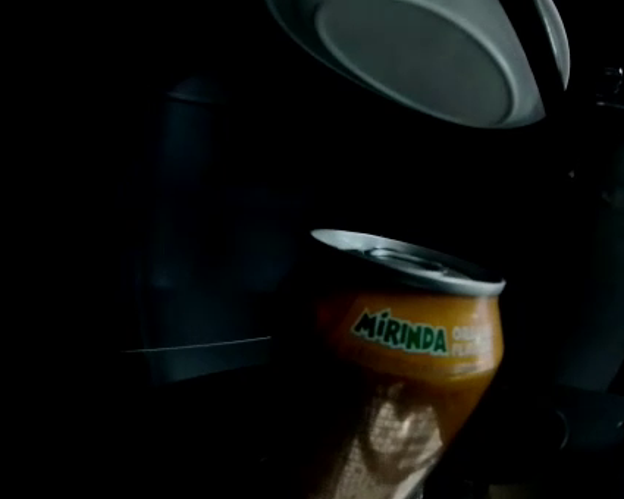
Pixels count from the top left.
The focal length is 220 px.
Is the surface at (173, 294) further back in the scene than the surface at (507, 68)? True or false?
true
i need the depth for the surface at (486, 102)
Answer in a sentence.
The range from the camera to the surface at (486, 102) is 8 cm.
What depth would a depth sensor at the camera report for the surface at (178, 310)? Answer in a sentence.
From the lens, the surface at (178, 310) is about 20 cm away.
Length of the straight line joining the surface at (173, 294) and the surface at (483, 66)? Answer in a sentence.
The direct distance between the surface at (173, 294) and the surface at (483, 66) works out to 27 cm.
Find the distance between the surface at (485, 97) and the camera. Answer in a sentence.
The camera is separated from the surface at (485, 97) by 8 cm.
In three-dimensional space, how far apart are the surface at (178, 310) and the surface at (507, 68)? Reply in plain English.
Straight-line distance, the surface at (178, 310) to the surface at (507, 68): 28 cm.
